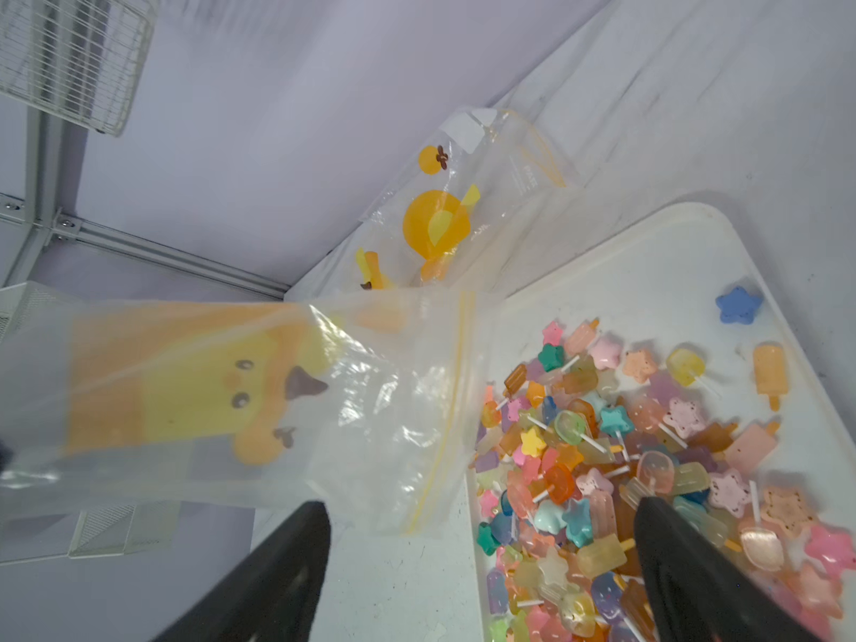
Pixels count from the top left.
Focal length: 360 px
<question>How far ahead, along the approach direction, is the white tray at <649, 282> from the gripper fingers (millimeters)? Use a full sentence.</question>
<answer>In the gripper's forward direction, the gap from the tips to the white tray at <649, 282> measures 198 mm.</answer>
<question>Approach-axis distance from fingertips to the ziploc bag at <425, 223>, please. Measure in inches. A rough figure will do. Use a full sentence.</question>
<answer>Ignoring sideways offset, the ziploc bag at <425, 223> is ahead of the fingertips along the gripper's axis by 14 in.</answer>
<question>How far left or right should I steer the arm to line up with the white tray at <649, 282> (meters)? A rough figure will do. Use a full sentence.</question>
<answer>Taken left-right from the claw, the white tray at <649, 282> is located 0.13 m to the right.</answer>
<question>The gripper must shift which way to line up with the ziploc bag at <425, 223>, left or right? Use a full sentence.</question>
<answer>Measured against the claw, the ziploc bag at <425, 223> lies left.</answer>
